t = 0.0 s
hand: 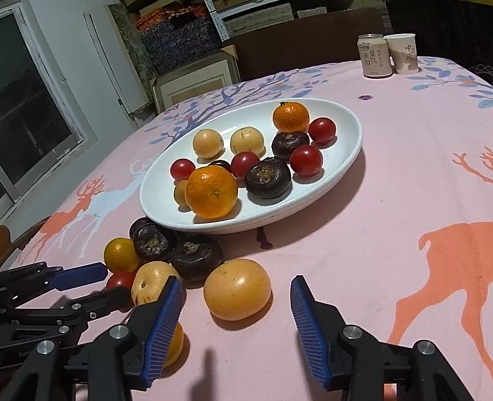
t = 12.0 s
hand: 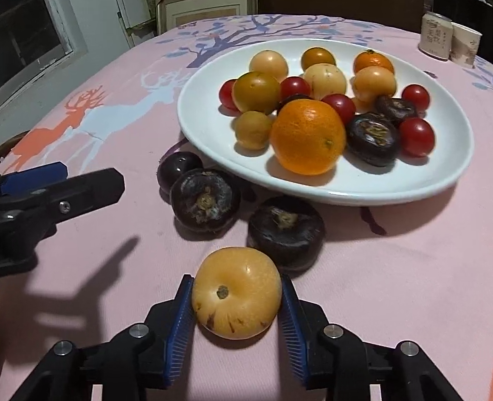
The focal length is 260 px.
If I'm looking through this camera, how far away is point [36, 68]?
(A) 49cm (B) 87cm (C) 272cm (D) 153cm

(B) 87cm

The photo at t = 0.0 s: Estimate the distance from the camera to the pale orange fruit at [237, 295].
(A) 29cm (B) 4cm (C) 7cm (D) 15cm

(D) 15cm

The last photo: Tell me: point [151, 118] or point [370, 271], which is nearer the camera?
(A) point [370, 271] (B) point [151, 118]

(A) point [370, 271]

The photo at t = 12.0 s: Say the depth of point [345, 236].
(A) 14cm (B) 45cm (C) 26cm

(A) 14cm

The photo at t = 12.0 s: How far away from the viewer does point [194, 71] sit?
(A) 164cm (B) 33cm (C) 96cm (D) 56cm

(B) 33cm

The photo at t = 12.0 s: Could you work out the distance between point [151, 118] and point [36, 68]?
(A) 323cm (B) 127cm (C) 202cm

(B) 127cm

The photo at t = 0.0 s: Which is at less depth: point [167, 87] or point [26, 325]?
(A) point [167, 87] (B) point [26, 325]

(B) point [26, 325]

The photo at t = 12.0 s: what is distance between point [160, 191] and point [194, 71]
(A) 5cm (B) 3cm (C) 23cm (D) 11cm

(C) 23cm

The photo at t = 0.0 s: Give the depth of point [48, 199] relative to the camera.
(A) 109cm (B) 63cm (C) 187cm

(A) 109cm

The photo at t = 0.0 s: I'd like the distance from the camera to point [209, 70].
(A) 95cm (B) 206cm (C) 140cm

(C) 140cm

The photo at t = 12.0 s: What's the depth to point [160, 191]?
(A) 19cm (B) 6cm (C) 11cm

(A) 19cm

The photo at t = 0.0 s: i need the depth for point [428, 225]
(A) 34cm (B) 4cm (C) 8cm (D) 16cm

(D) 16cm

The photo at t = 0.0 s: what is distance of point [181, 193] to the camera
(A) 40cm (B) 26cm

(B) 26cm

